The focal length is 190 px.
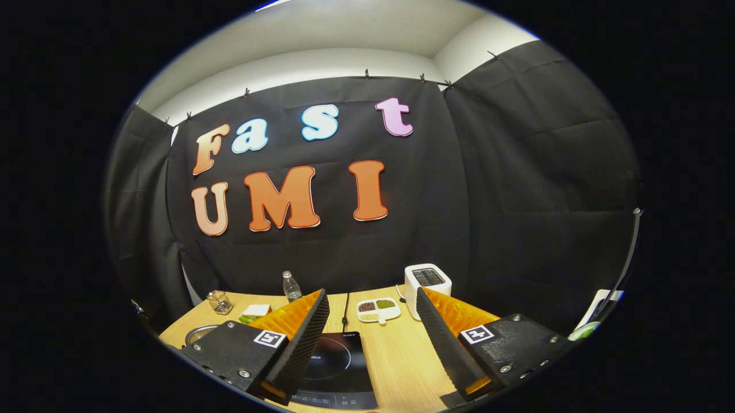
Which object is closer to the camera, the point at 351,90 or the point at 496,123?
the point at 496,123

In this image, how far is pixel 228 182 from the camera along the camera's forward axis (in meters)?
0.729

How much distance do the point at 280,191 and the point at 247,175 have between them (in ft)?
0.705

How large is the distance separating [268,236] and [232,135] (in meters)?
0.680

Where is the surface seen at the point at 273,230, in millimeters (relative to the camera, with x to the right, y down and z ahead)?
(-438, 101, 778)

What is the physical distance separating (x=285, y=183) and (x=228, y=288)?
0.812 metres

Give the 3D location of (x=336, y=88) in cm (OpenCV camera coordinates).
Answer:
(-17.7, -78.8, 80.9)

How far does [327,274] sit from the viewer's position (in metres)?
0.824

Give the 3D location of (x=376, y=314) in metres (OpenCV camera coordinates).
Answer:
(0.033, 0.415, 0.556)

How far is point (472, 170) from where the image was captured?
0.850m

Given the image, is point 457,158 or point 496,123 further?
point 457,158

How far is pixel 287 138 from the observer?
78.0 cm

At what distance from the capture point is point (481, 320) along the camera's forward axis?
7.6 cm

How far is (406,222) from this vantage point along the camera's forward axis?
87.0 cm

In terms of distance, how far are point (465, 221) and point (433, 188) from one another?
287 millimetres

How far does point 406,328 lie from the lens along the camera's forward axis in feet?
1.506

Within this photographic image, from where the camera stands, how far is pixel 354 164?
81.9 cm

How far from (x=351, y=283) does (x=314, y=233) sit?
0.333 m

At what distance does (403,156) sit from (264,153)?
0.689 m

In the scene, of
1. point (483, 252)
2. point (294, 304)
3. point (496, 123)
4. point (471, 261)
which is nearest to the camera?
point (294, 304)

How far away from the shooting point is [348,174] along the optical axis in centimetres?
82.0

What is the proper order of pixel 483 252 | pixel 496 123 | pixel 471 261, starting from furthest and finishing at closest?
1. pixel 471 261
2. pixel 483 252
3. pixel 496 123
